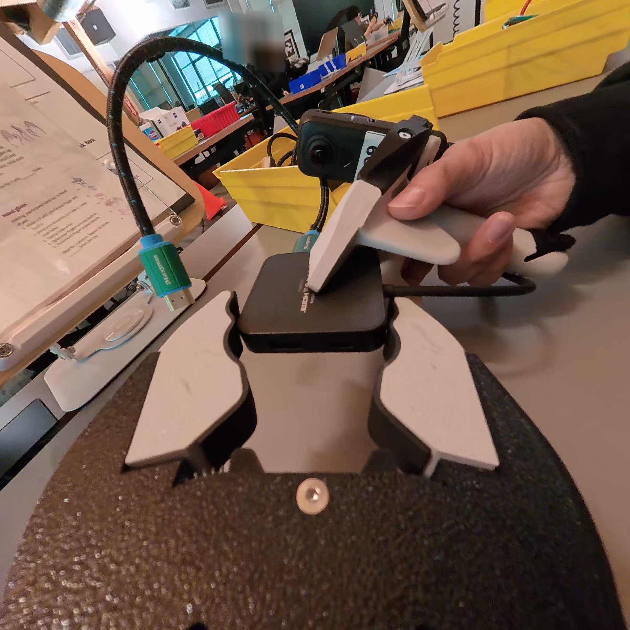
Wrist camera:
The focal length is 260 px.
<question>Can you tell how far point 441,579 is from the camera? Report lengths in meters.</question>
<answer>0.040 m.</answer>
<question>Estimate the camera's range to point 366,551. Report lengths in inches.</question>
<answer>1.7 in.</answer>
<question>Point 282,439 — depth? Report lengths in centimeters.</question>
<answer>19.0 cm.</answer>
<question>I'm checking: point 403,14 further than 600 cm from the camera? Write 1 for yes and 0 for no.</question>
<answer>0</answer>
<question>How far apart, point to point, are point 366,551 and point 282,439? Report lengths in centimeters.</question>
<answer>15.9 cm.</answer>
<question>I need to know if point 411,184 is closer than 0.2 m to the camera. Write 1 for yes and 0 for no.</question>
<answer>1</answer>
